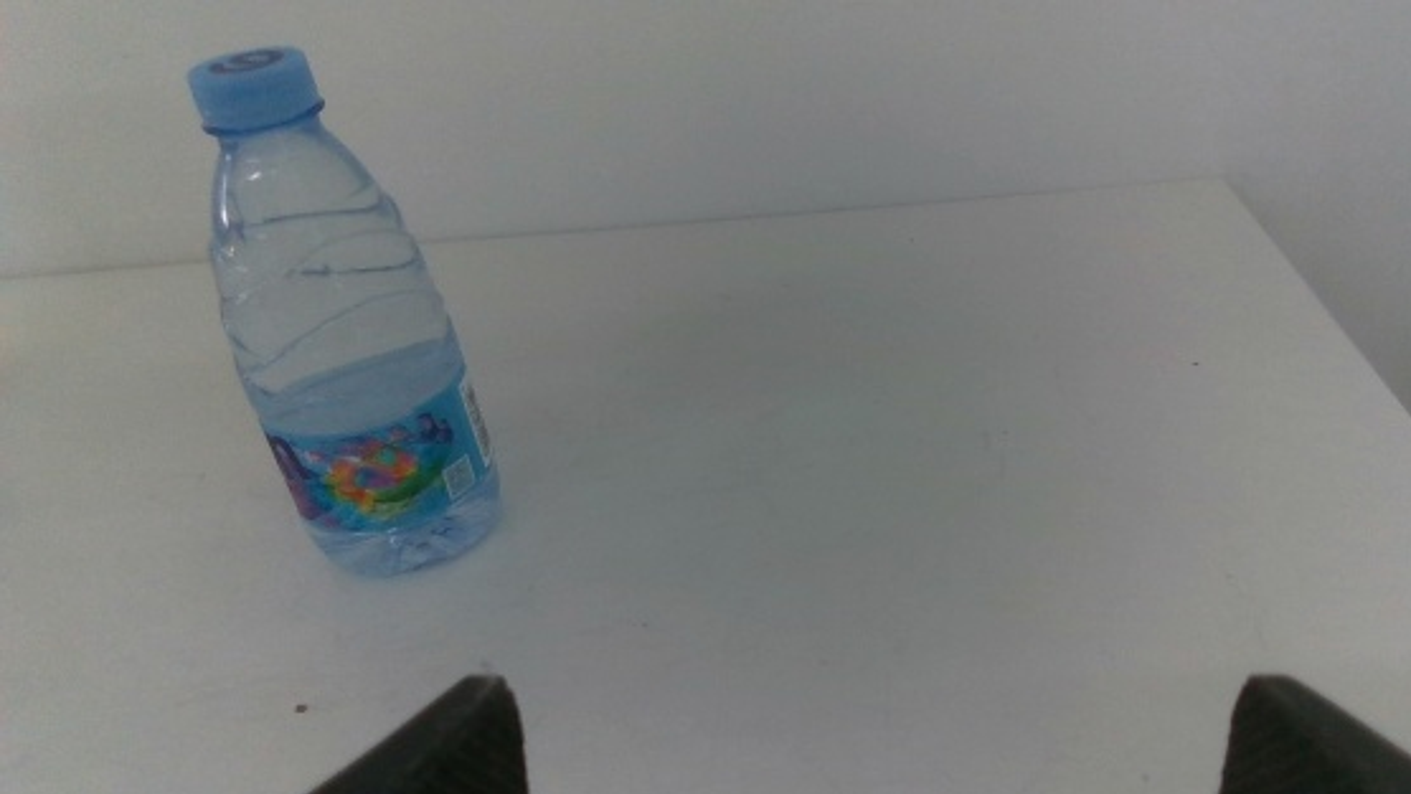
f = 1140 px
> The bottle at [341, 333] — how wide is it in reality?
6 centimeters
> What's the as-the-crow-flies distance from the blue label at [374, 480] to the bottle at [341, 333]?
5 centimeters
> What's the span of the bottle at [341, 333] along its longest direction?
16 centimeters
